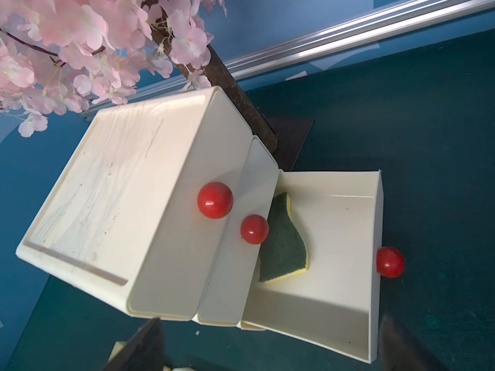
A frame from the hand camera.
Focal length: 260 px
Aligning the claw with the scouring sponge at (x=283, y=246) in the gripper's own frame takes 2 centimetres right and 14 centimetres down.
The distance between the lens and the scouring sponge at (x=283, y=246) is 36 centimetres.
